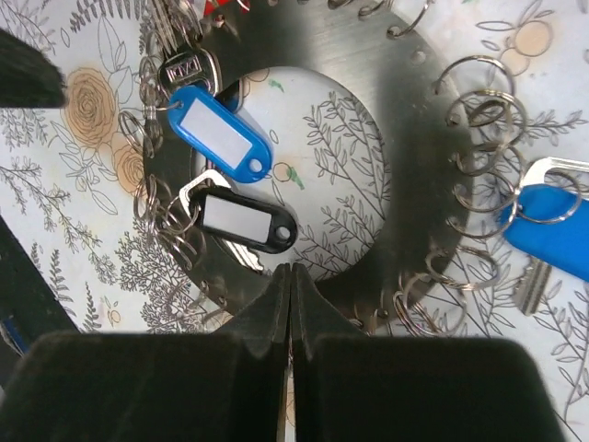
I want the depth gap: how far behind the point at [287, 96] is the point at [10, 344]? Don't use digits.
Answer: twelve centimetres
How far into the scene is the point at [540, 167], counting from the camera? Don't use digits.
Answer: eleven centimetres
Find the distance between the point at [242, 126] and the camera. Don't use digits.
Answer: fifteen centimetres
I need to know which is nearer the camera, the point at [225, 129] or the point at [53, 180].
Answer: the point at [225, 129]
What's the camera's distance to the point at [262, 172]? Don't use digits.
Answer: fifteen centimetres
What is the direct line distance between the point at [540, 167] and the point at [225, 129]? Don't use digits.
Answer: eleven centimetres
